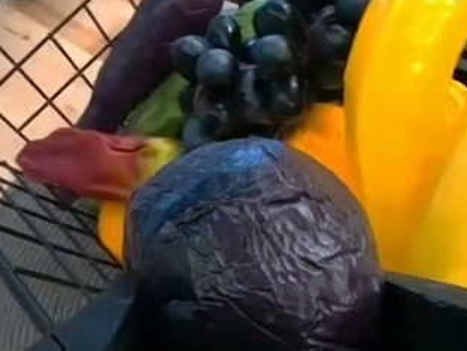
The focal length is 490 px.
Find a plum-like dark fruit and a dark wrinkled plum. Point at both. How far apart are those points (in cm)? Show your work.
Plum-like dark fruit: pixel (188, 47), depth ~ 21.2 cm
Dark wrinkled plum: pixel (252, 265), depth ~ 8.3 cm
Gap in the image plane ~ 8.1 cm
Depth gap = 21.2 - 8.3 = 12.9 cm
Total distance = sqrt(gap in the image plane**2 + depth gap**2) = sqrt(8.1**2 + 12.9**2) = 15.2 cm
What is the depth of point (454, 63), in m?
0.160
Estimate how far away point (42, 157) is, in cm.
25.9
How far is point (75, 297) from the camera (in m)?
0.296
